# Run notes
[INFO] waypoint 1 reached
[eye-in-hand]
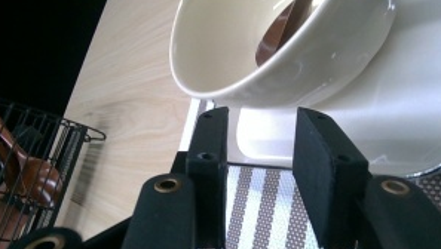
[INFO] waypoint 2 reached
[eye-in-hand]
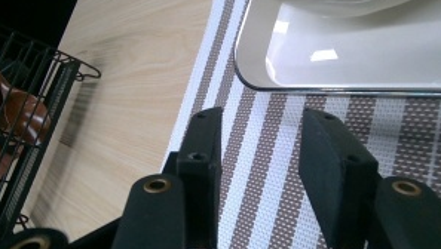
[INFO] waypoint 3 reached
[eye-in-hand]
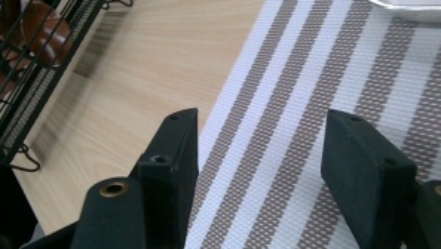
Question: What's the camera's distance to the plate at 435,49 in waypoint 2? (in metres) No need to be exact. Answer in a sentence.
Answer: The photo places the plate at 435,49 in waypoint 2 at a depth of 0.11 meters.

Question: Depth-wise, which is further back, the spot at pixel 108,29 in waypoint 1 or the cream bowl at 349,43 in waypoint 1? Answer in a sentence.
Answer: Of the spot at pixel 108,29 in waypoint 1 and the cream bowl at 349,43 in waypoint 1, the one farther from the camera is the spot at pixel 108,29 in waypoint 1.

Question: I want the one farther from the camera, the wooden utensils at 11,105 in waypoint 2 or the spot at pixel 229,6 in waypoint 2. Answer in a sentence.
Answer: From the camera's viewpoint, the farther of the wooden utensils at 11,105 in waypoint 2 and the spot at pixel 229,6 in waypoint 2 is the wooden utensils at 11,105 in waypoint 2.

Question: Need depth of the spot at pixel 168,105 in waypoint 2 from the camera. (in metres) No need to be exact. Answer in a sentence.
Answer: The spot at pixel 168,105 in waypoint 2 sits 0.25 meters from the camera.

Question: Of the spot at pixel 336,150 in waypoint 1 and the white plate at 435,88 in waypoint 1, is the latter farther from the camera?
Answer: yes

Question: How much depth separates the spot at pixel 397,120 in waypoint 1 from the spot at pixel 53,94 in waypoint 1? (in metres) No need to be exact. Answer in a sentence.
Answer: The spot at pixel 53,94 in waypoint 1 is farther from the camera than the spot at pixel 397,120 in waypoint 1 by 1.04 meters.

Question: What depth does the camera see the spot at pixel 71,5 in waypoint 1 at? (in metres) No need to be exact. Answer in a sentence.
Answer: The estimated depth of the spot at pixel 71,5 in waypoint 1 from the camera is 1.19 meters.

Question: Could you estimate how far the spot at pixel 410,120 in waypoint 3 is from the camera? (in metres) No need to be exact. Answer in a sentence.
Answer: Looking through the camera, the spot at pixel 410,120 in waypoint 3 is about 0.12 meters away.

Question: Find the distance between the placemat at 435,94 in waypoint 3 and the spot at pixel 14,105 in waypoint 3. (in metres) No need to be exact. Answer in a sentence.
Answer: The distance from the placemat at 435,94 in waypoint 3 to the spot at pixel 14,105 in waypoint 3 is 0.41 meters.

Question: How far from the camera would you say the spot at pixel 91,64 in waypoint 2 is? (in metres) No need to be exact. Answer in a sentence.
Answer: The spot at pixel 91,64 in waypoint 2 appears at a camera distance of 0.43 meters.

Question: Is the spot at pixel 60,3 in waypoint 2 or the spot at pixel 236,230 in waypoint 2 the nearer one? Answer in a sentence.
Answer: Of the spot at pixel 60,3 in waypoint 2 and the spot at pixel 236,230 in waypoint 2, the shallower in depth is the spot at pixel 236,230 in waypoint 2.

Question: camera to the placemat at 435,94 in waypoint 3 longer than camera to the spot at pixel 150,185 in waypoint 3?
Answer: yes

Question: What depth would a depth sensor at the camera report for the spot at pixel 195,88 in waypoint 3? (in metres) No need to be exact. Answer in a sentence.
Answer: The scene depth at the spot at pixel 195,88 in waypoint 3 is 0.21 meters.

